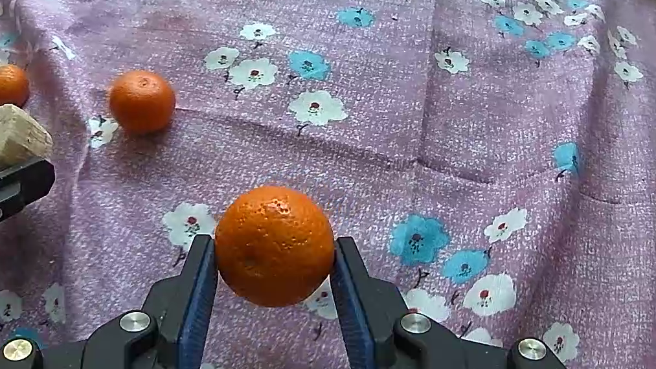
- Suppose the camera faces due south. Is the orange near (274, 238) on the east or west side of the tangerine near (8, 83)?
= west
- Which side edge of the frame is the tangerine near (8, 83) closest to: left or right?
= left
